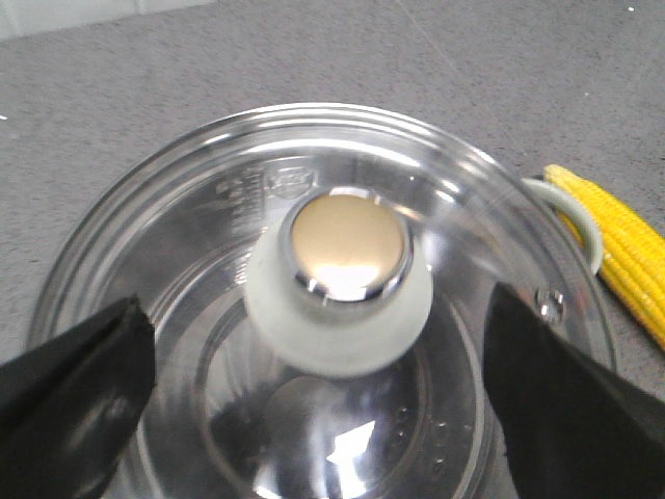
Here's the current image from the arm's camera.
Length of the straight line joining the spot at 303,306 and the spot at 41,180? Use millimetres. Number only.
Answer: 333
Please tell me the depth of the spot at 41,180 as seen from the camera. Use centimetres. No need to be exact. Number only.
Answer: 41
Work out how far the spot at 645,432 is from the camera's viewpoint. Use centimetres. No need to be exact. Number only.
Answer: 6
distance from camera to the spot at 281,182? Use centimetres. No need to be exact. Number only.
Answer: 29
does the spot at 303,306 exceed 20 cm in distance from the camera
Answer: No
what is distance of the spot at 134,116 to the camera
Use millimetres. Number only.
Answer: 455
